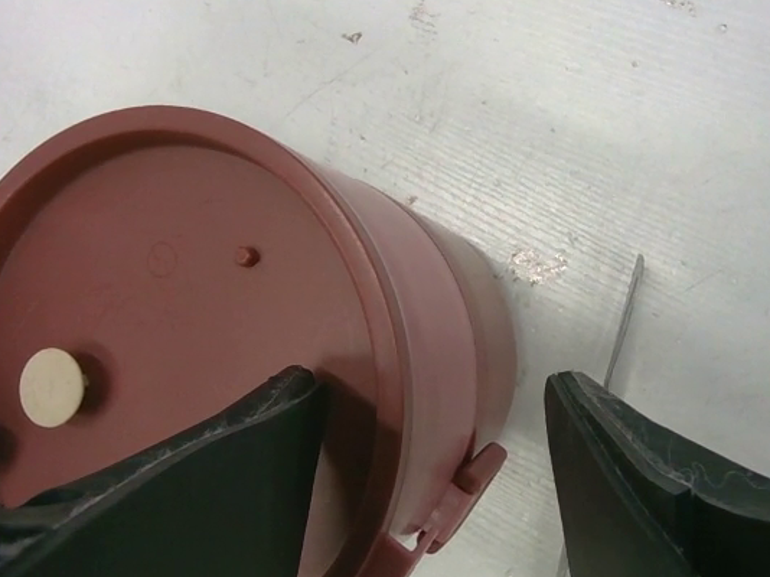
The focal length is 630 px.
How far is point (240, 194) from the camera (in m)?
0.154
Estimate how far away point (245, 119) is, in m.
0.343
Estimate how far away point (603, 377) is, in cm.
28.5
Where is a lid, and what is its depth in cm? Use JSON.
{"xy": [160, 257], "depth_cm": 16.2}
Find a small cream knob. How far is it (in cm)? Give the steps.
Pixel: (49, 382)
Endpoints: (33, 423), (68, 353)
Apparent span = √((68 − 33)² + (423 − 353)²) = 78 px
Real span ≈ 2.1 cm
Distance = focal length × real span ÷ apparent span = 630 × 2.1 ÷ 78 = 17.0 cm
